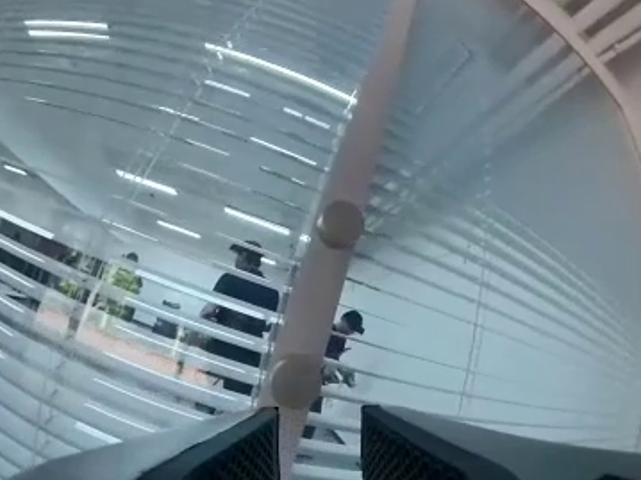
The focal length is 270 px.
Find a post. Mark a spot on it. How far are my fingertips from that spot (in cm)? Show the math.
Where the fingertips would meet: pixel (338, 400), depth ≈ 11.0 cm
Post: pixel (334, 227), depth ≈ 17.8 cm
Ahead = object depth - fingertip depth = 17.8 - 11.0 = 6.8 cm
Right of the fingertips ≈ 0.2 cm
Down from the fingertips ≈ -8.7 cm
Distance = √(ahead² + right² + down²) = √(6.8² + 0.2² + (-8.7)²) = 11.0 cm
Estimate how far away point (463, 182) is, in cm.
27.2
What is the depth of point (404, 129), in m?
0.26
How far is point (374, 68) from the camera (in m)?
0.23
